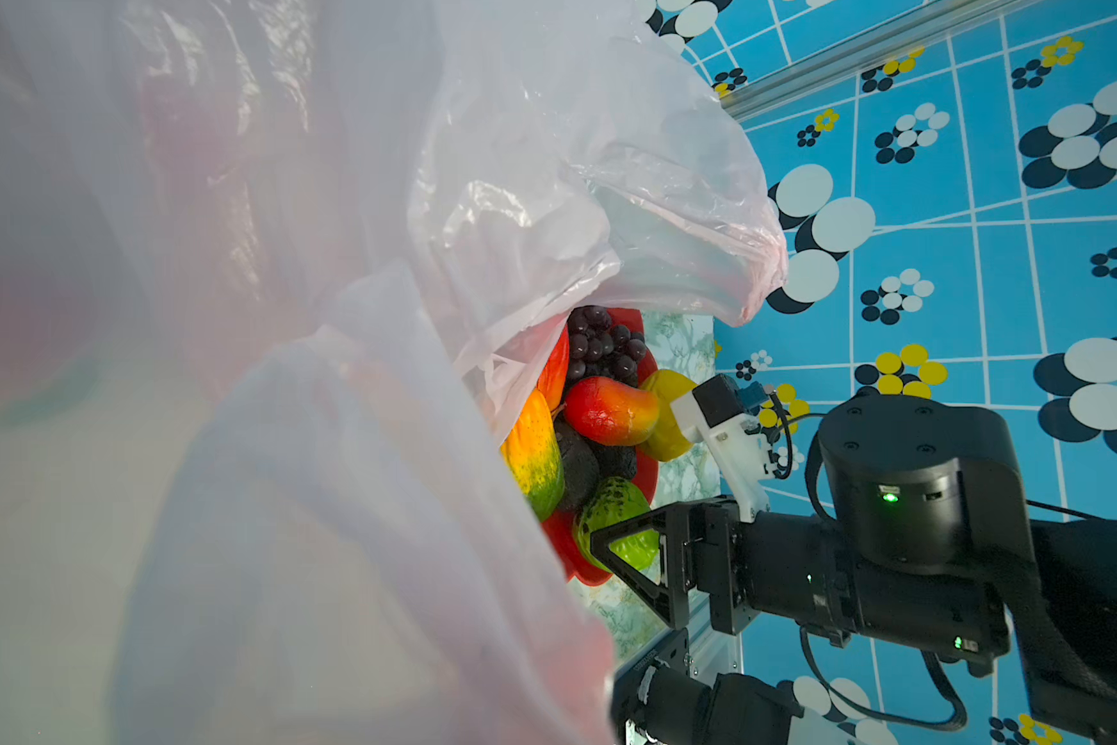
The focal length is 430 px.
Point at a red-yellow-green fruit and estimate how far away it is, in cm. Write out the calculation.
Pixel: (611, 410)
Endpoints: (566, 398), (654, 427)
Size in the image = √((654 - 566)² + (427 - 398)²) = 93 px
Physical size ≈ 7.6 cm
Depth = focal length · physical size / size in the image = 430 · 7.6 / 93 = 35.1 cm
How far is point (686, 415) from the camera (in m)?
0.316
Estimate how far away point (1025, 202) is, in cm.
53.8
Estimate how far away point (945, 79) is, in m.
0.595
